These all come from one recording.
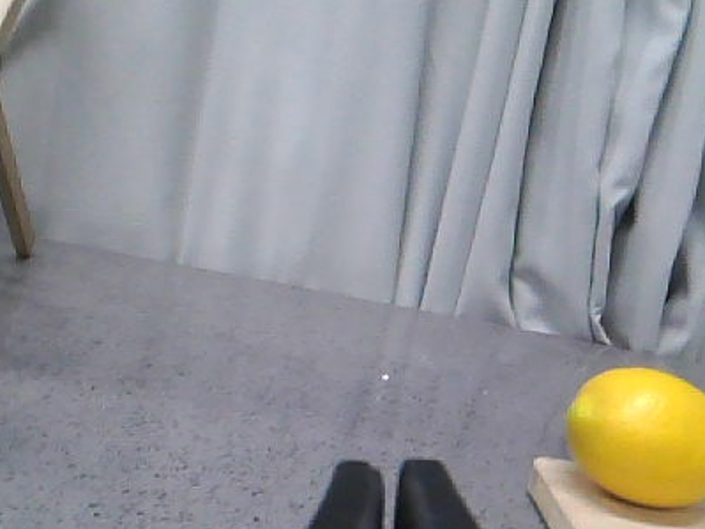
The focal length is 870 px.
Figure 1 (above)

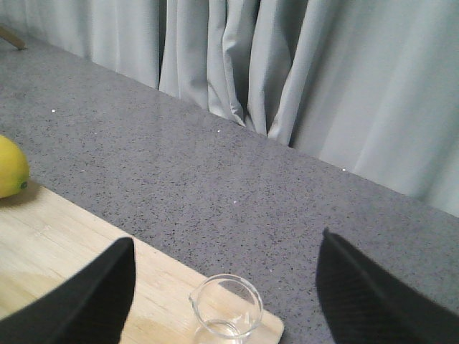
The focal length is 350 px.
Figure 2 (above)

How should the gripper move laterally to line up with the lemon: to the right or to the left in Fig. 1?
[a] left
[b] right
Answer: b
